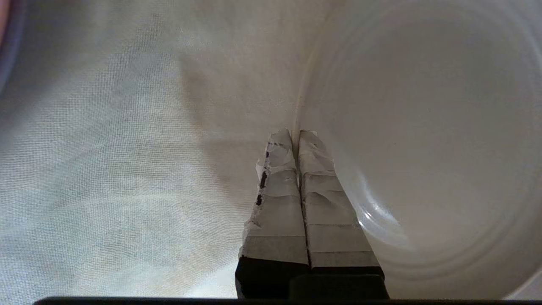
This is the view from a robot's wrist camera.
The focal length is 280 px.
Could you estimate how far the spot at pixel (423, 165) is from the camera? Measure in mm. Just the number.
177
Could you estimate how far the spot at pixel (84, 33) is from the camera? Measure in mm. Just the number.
100
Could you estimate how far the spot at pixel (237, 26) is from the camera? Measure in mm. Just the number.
118
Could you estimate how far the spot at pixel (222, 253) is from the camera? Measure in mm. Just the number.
138
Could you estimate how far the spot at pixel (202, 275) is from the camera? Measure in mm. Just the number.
142
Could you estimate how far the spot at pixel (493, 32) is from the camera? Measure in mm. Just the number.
158
